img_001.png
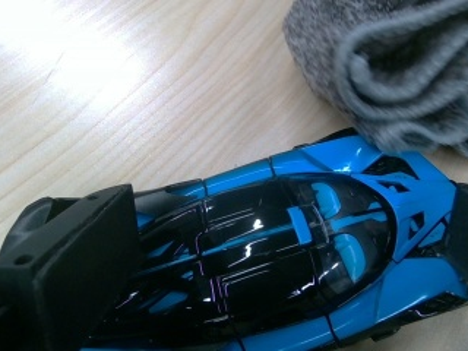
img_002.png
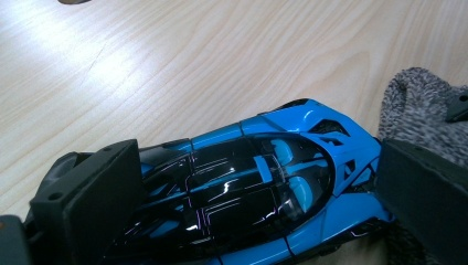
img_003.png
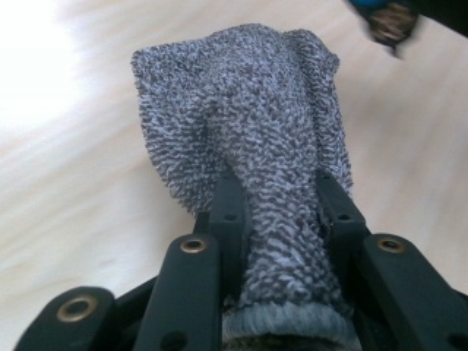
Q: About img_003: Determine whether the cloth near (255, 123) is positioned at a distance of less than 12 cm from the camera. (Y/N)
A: Y
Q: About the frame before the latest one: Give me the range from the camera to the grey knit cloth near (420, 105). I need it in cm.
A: 12.2 cm or so.
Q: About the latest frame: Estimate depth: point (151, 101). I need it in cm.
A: Its depth is about 12.1 cm.
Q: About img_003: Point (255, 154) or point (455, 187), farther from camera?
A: Point (455, 187) is further away.
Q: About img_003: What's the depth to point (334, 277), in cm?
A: Maybe 7.7 cm.
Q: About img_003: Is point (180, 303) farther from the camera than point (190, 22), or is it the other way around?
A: Point (190, 22) lies farther out.
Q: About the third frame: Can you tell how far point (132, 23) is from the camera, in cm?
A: It's about 25.6 cm away.
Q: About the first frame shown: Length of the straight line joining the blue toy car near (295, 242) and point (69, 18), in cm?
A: I'd say 20.8 cm.
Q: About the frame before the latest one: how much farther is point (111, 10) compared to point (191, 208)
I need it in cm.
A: Point (111, 10) is 13.2 cm farther back.
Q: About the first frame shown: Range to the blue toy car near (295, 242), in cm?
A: 9.5 cm.
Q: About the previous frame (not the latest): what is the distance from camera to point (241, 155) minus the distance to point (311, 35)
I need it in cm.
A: Approximately -8.4 cm.
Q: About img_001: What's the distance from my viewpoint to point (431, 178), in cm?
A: I'd say 10.3 cm.
